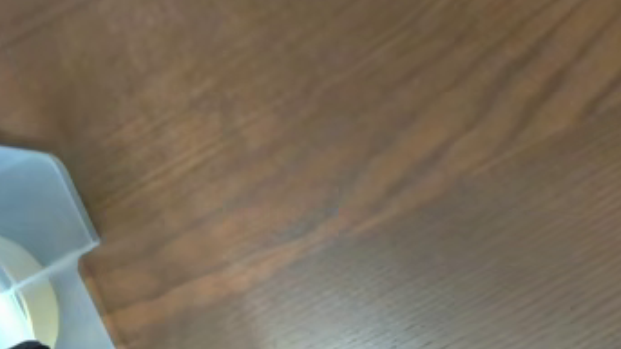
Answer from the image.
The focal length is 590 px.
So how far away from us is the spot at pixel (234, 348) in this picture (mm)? The camera is 350 millimetres from the spot at pixel (234, 348).
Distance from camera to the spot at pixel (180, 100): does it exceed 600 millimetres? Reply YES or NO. NO
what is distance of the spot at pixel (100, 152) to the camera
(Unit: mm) 356 millimetres or so.
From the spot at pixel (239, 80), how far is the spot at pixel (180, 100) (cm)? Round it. Estimated: 4 centimetres.
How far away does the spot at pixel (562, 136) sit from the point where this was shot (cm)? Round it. The depth is 31 centimetres.
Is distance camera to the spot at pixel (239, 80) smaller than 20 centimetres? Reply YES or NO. NO
